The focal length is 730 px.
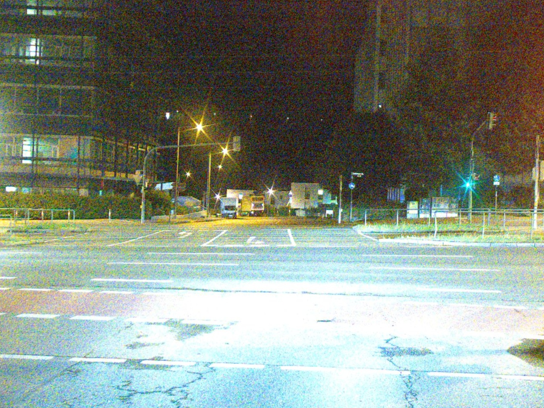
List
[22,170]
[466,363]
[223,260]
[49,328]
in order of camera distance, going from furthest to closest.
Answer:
[22,170], [223,260], [49,328], [466,363]

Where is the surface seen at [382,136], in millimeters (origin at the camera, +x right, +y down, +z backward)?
(8854, -5135, -58358)

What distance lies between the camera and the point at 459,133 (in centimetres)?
5003

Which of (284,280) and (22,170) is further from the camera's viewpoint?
(22,170)

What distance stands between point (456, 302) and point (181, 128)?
194 feet

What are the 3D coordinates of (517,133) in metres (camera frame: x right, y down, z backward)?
(17.79, -4.89, -51.79)

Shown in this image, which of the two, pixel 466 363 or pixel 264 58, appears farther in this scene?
pixel 264 58

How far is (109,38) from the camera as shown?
200ft

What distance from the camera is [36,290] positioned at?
12249 mm

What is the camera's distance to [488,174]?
50.8m

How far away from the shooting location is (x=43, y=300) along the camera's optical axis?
1102cm

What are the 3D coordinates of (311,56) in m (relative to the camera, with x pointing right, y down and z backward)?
(1.50, -5.27, -27.38)

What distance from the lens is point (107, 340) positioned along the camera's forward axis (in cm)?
807

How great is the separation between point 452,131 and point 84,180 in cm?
2956

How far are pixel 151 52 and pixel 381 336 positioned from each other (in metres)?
70.0

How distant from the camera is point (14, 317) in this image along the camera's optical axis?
9.60m

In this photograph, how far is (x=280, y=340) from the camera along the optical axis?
26.8 feet

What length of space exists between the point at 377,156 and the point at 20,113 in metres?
30.1

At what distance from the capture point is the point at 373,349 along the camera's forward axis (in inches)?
306

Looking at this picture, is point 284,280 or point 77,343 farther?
point 284,280

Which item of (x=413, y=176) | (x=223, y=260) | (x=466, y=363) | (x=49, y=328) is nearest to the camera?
(x=466, y=363)

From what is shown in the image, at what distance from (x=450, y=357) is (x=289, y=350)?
1.66 m

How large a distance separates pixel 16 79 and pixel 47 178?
8.03 metres
